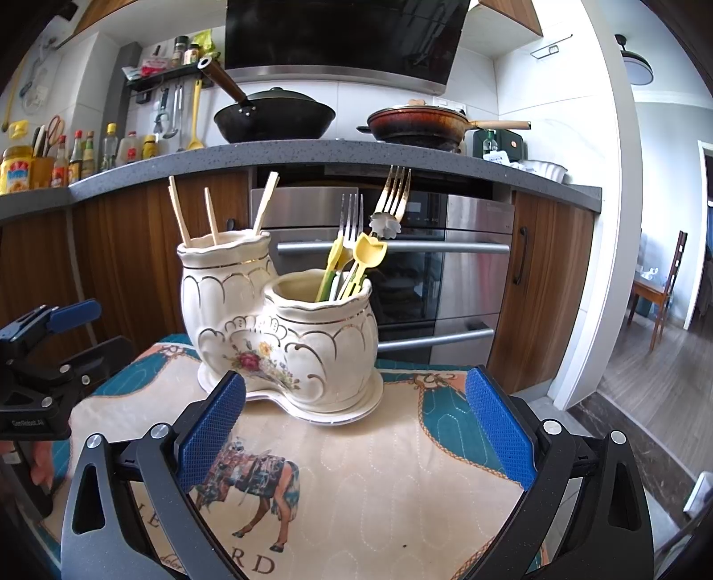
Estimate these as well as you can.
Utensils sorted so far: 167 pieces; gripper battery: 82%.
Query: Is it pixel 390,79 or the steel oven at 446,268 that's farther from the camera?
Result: pixel 390,79
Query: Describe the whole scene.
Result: In a kitchen, a white double utensil holder with a floral design stands on a patterned cloth, holding forks and wooden sticks. Behind it, pans and bottles sit on a grey counter above wood-grain cabinets and a steel appliance. To the right, an opening leads to another room with a wooden chair.
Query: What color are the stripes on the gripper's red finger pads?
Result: The pads are blue, not red.
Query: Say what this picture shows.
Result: A gripper with two padded jaws reaches toward a white ceramic utensil holder on a cloth-covered table in a kitchen.
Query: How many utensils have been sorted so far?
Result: So far, 167 pieces have been sorted.
